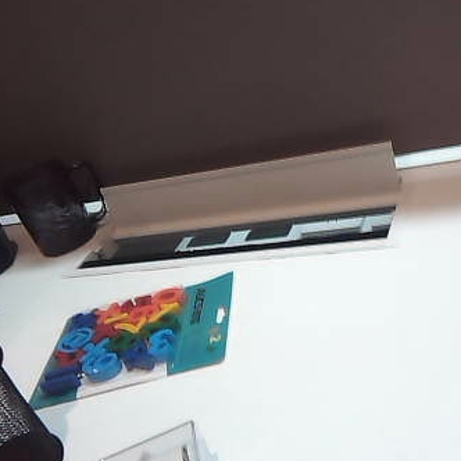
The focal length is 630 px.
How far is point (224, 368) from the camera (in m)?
0.499
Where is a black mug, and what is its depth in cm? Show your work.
Location: (43, 193)
Opposite edges: (40, 165), (80, 244)
Size in the image = sqrt((80 - 40)^2 + (244 - 165)^2) = 89 px
Physical size: about 10.8 cm
Distance from the camera = focal length * physical size / size in the image = 630 * 10.8 / 89 = 76.4 cm
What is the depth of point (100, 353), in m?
0.548
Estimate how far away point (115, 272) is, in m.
0.697
